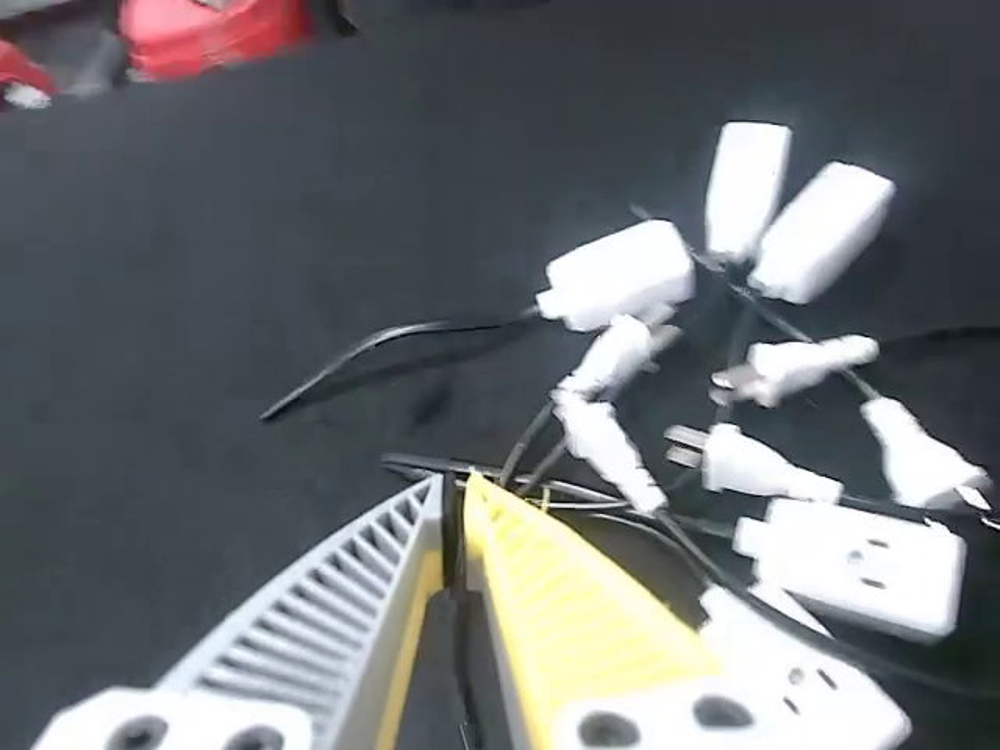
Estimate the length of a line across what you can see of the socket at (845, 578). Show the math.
Real size ≈ 3.0 cm
Opposite edges: (838, 619), (857, 511)
Apparent size = √((857 − 838)² + (619 − 511)²) = 110 px
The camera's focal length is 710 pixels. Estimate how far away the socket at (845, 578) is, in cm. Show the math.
Depth = focal length × real size / apparent size = 710 × 3.0 / 110 = 19.4 cm
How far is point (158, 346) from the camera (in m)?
0.30
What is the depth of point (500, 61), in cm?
32.7
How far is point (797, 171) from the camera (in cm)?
27.0
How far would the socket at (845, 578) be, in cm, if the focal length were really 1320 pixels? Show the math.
Depth = focal length × real size / apparent size = 1320 × 3.0 / 110 = 36.0 cm
